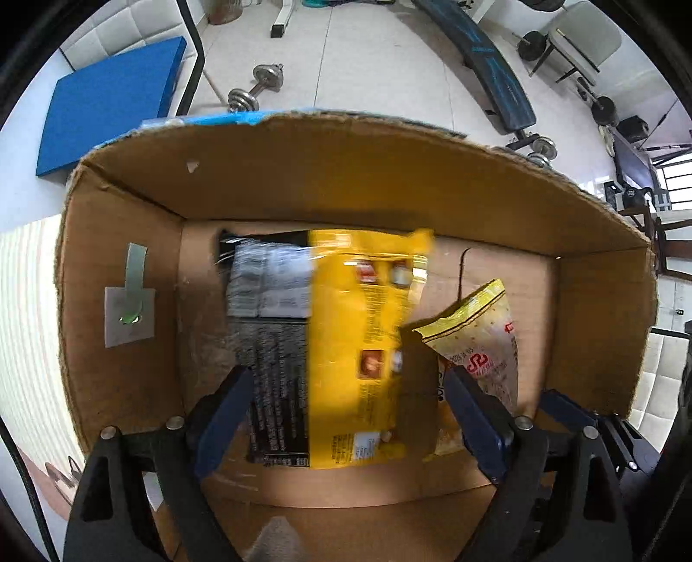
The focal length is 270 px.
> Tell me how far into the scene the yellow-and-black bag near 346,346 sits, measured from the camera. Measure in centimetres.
about 13.6 centimetres
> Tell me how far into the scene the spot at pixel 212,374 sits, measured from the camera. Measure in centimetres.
about 16.7 centimetres
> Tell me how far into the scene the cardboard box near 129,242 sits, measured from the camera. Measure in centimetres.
about 10.4 centimetres
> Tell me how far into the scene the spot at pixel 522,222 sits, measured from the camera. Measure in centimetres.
about 12.5 centimetres
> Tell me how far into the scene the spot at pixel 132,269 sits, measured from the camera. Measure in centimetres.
about 10.9 centimetres
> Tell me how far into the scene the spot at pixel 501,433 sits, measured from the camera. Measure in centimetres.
about 5.6 centimetres
